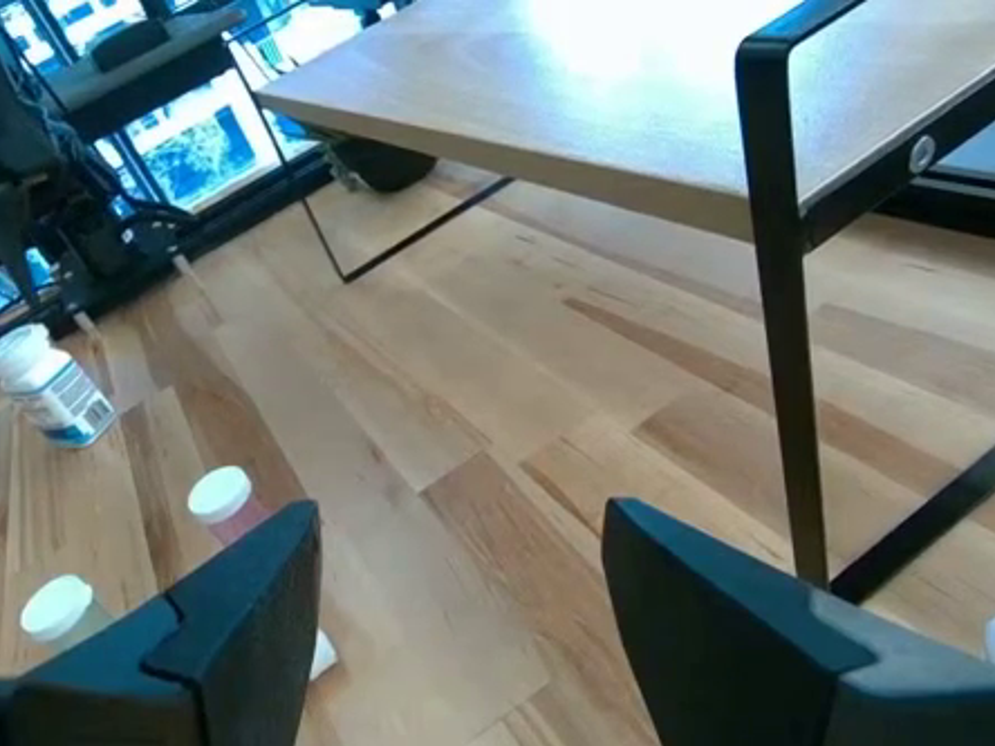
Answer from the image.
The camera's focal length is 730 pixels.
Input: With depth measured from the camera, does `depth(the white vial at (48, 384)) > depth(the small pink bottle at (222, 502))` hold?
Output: yes
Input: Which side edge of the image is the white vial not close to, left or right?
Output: right
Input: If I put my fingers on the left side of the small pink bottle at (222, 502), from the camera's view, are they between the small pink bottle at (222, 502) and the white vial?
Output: yes
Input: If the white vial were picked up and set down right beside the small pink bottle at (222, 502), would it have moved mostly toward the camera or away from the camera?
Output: toward the camera
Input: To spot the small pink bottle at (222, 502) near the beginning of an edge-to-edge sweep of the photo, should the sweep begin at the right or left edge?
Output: left
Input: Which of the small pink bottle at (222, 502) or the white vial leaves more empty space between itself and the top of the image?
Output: the small pink bottle
